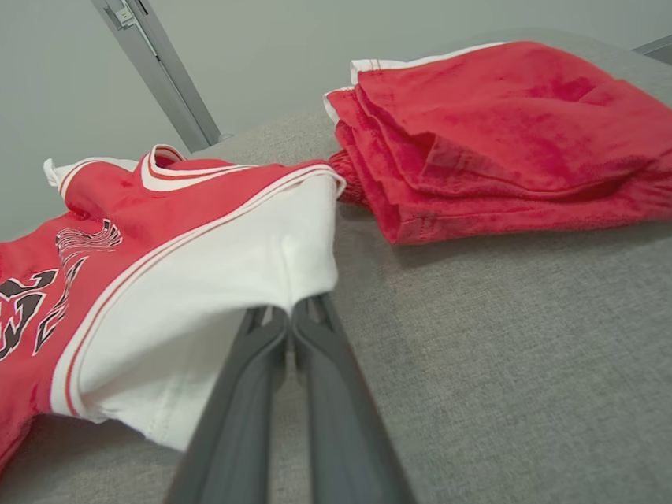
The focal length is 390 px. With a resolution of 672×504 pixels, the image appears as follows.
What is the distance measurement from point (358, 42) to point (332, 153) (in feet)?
1.43

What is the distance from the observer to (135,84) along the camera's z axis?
57.9 centimetres

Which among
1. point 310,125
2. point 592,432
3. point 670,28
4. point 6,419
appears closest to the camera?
point 592,432

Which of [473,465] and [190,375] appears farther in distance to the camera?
[473,465]

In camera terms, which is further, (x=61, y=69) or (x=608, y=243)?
(x=61, y=69)

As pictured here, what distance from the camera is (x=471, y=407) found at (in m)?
0.15

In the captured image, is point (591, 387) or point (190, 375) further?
point (591, 387)

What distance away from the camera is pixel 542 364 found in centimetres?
15.7

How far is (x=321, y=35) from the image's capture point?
611 mm

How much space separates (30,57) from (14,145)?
16.3 cm

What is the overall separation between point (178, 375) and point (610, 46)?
0.38 m

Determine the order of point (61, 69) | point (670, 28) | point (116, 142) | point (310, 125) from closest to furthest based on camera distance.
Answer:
point (310, 125), point (61, 69), point (116, 142), point (670, 28)

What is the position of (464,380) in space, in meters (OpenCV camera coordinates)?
(0.049, 0.050, 0.159)

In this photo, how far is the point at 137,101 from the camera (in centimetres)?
59.5

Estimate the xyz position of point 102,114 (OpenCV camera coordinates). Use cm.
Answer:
(-38.9, -23.1, 59.3)

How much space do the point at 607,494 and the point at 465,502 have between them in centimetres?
4.2

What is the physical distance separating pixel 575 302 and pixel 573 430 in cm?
5.1

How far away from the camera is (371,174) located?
0.20 m

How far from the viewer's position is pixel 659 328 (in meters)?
0.15

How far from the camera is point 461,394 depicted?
0.16 m

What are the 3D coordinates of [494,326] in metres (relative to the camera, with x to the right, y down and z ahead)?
(0.064, 0.030, 0.170)

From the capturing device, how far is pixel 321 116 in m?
0.34

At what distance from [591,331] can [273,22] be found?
23.63 inches
